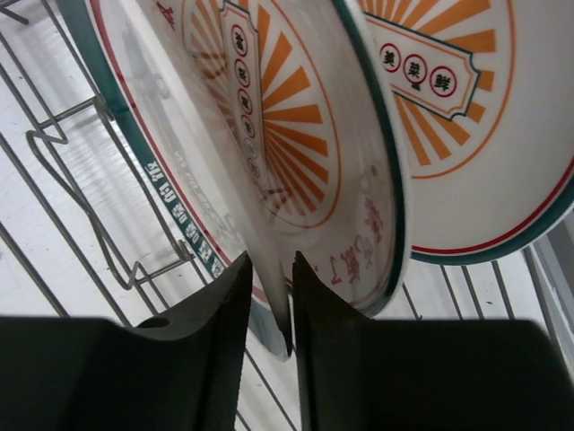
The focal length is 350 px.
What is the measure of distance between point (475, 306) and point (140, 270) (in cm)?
26.8

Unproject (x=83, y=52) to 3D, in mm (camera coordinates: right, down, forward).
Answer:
(-102, -84, 174)

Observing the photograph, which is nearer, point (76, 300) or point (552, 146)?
point (552, 146)

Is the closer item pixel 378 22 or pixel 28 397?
pixel 28 397

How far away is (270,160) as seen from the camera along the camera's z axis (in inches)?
5.88

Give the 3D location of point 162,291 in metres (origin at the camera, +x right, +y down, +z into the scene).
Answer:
(-0.092, 0.052, 0.259)

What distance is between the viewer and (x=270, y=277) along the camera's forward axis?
0.414 feet

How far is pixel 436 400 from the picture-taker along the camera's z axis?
29mm

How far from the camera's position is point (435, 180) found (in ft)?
0.498

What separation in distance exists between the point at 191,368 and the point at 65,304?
24.2 centimetres

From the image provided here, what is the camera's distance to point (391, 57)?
141 mm

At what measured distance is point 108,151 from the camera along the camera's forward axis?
0.231 metres

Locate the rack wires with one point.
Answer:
[40,136]

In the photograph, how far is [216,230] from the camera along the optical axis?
20.0 centimetres

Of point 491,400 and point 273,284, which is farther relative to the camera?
point 273,284

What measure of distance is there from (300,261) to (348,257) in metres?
0.019

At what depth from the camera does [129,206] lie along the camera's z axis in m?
0.241

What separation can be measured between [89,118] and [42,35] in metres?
0.053
